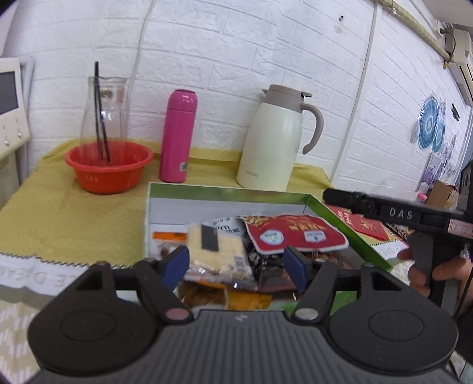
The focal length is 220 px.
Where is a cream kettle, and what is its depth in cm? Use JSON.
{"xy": [275, 132], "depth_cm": 47.0}
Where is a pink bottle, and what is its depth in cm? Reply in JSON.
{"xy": [183, 100], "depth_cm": 39.4}
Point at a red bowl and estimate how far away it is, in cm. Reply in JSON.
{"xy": [102, 180], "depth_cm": 31.9}
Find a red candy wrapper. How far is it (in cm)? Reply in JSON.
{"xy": [306, 232], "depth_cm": 26.5}
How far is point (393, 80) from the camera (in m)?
0.641
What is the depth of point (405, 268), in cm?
35.1
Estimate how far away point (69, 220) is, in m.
0.253
